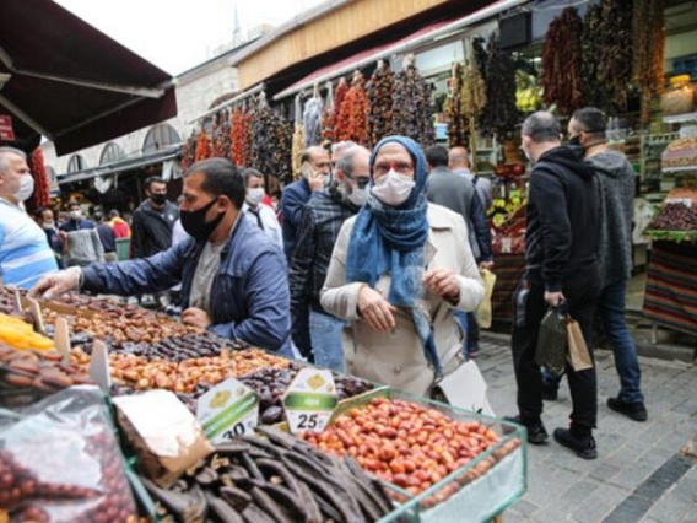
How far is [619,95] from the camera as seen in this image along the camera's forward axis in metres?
5.20

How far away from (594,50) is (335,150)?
2869 millimetres

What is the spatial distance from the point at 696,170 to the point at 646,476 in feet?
12.0

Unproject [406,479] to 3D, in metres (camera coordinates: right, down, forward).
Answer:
(0.15, 0.57, 1.38)

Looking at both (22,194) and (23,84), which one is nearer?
(22,194)

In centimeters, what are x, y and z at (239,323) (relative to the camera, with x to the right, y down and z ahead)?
(-56, 32, 269)

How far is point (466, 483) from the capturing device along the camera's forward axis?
1.38 m

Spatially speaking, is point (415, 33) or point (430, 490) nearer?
point (430, 490)

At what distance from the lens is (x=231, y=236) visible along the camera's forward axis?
2.68m

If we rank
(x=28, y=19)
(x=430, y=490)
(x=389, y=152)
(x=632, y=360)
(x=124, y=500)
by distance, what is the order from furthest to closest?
(x=28, y=19)
(x=632, y=360)
(x=389, y=152)
(x=430, y=490)
(x=124, y=500)

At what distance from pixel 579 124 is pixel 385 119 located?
2394 mm

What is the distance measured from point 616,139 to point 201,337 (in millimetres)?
6759

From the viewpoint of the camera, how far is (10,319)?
72.0 inches

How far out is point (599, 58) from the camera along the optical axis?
5.09m

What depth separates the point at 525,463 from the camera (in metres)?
1.60

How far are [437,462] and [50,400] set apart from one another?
0.99 meters

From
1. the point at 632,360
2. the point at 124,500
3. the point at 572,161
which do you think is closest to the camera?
the point at 124,500

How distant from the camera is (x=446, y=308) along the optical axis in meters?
2.48

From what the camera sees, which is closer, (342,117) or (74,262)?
(342,117)

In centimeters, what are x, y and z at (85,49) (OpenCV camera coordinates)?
(-320, -258, 627)

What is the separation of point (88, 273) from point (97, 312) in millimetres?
299

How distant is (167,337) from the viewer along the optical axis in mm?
2583

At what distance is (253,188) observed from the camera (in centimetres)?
558
